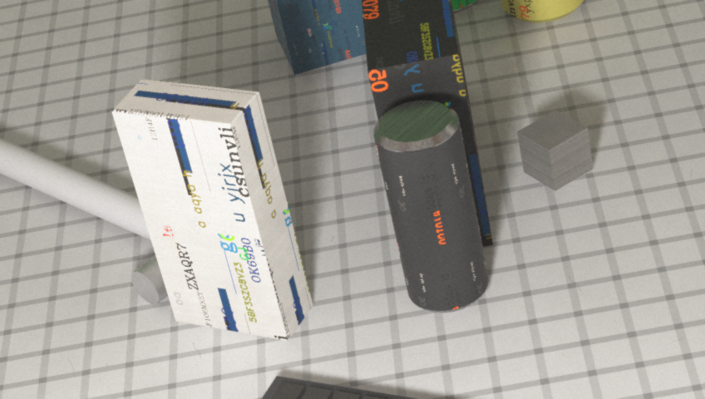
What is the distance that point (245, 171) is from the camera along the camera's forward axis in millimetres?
1203

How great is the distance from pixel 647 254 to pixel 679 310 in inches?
2.43

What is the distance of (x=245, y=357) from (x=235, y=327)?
2.8cm

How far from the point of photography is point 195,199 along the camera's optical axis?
1234 millimetres

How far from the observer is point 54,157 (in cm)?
151.1

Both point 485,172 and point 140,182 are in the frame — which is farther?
point 485,172

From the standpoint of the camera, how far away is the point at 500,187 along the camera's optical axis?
54.01 inches

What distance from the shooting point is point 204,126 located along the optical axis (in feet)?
3.910

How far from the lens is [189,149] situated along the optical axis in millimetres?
1209

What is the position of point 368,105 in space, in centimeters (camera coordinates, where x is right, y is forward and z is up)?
(1.2, 148.9, 7.1)

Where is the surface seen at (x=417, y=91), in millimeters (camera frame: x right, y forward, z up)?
(41, 1248, 68)

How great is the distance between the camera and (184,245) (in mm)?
1265

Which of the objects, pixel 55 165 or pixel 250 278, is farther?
pixel 55 165

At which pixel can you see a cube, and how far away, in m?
(555, 150), 1.340 m

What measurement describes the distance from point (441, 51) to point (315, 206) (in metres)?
0.200

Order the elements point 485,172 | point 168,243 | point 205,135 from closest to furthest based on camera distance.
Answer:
point 205,135 → point 168,243 → point 485,172

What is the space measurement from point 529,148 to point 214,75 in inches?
12.45

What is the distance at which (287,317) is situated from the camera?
1.272 meters
